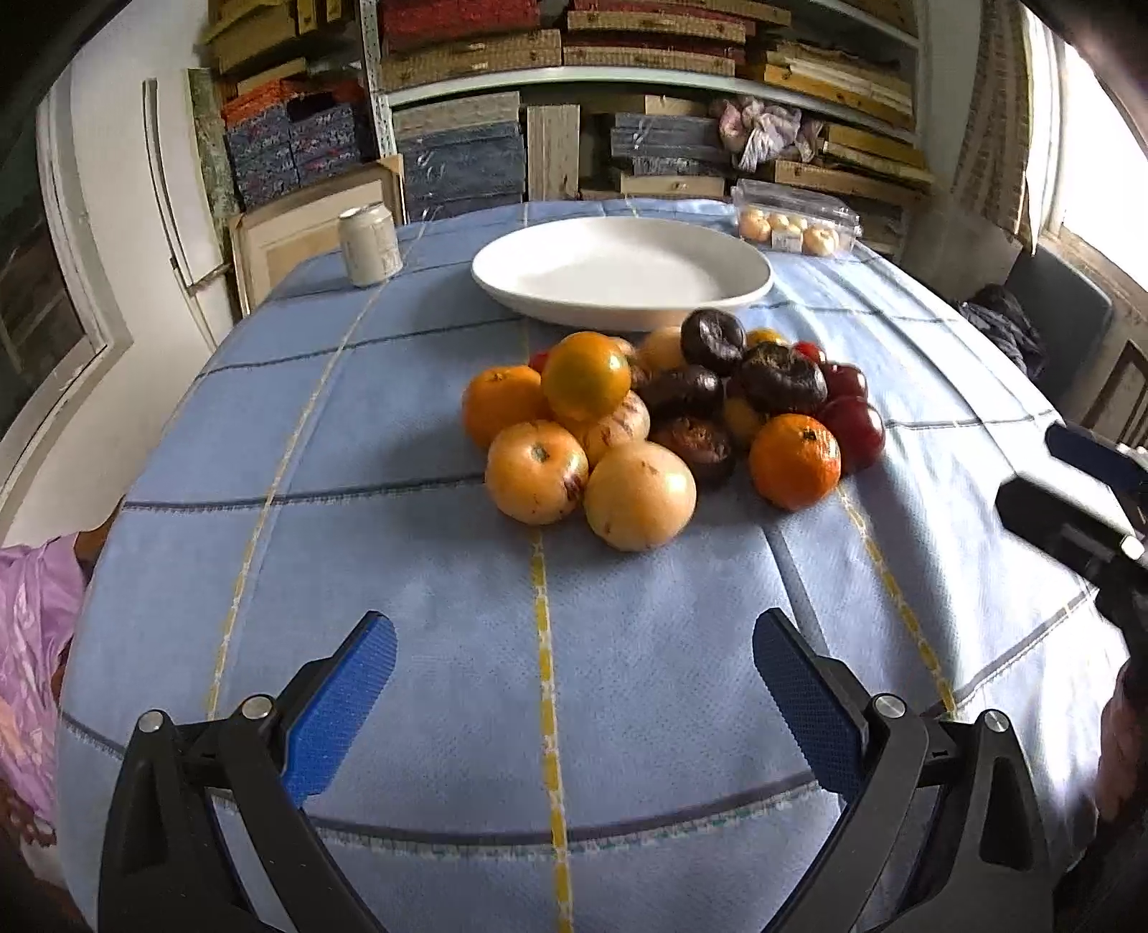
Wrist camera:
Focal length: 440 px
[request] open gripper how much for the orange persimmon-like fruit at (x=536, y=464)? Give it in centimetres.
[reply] Just about 4.2 centimetres.
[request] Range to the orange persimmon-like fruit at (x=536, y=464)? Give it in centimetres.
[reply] Approximately 17.8 centimetres.
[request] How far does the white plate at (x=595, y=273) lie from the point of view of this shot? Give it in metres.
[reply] Looks like 0.376 metres.
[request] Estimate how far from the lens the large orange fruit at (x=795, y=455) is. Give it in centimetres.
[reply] Somewhere near 17.5 centimetres.
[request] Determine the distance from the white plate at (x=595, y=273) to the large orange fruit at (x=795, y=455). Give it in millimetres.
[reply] Around 284 millimetres.
